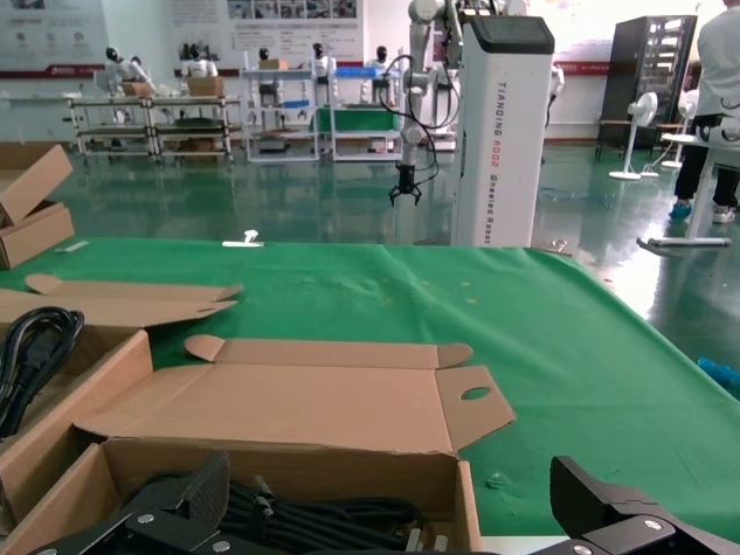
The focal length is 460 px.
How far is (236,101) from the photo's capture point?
230.71 inches

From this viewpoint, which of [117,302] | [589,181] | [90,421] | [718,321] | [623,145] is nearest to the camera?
[90,421]

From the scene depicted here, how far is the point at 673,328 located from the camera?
194.3 centimetres

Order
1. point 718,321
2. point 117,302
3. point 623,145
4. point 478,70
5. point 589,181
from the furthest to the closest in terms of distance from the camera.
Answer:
point 623,145
point 589,181
point 718,321
point 478,70
point 117,302

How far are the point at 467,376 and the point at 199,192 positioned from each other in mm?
4558

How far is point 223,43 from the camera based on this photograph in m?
6.270

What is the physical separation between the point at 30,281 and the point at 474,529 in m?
0.674

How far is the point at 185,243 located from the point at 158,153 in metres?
5.933

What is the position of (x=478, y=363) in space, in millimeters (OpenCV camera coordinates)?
(109, 87, 459)

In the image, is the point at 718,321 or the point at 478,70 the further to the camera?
the point at 718,321

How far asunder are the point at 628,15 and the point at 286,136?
15.470ft

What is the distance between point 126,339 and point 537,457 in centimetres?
38.4

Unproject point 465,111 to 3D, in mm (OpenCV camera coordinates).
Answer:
(352, -610, 1678)

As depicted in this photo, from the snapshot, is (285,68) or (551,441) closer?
(551,441)

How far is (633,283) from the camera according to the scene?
237.4 centimetres

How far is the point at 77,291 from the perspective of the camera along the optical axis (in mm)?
619

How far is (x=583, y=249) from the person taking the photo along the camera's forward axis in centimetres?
284.2

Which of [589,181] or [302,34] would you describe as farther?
[302,34]

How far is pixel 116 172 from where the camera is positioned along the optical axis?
536.9cm

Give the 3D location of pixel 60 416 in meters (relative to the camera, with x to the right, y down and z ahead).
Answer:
(-0.217, 0.097, 0.319)

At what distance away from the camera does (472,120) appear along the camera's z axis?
1624mm

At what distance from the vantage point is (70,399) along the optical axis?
1.096ft

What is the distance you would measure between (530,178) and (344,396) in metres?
1.457
